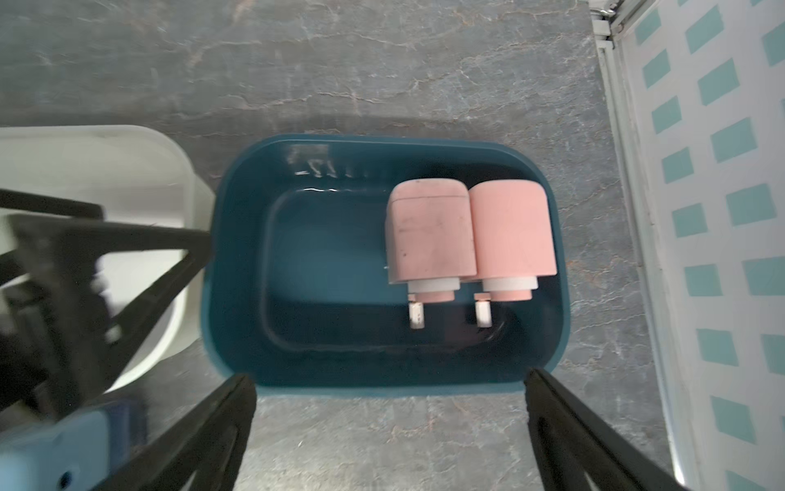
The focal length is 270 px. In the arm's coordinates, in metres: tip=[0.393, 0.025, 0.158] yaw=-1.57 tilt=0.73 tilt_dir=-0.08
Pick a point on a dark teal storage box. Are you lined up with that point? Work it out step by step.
Dark teal storage box: pixel (238, 255)
Going straight down, the gripper lands at: (374, 349)
Error right in the picture ≈ -0.113 m
Error up in the picture ≈ 0.068 m
Picture right, in the arm's axes = (cos(yaw), sin(yaw)) = (cos(-1.57), sin(-1.57)) = (0.001, -1.000)
Picture up, in the arm's axes = (-sin(yaw), cos(yaw)) = (1.000, 0.001)
Move = error right × picture right + error up × picture up = -0.113 × (0.001, -1.000) + 0.068 × (1.000, 0.001) = (0.068, 0.113) m
Goal = tip + move = (0.393, 0.025) + (0.068, 0.113) = (0.461, 0.138) m
Length of the move = √(0.068² + 0.113²) = 0.132 m
Lined up (within 0.02 m)? 0.132 ≥ 0.02, so no
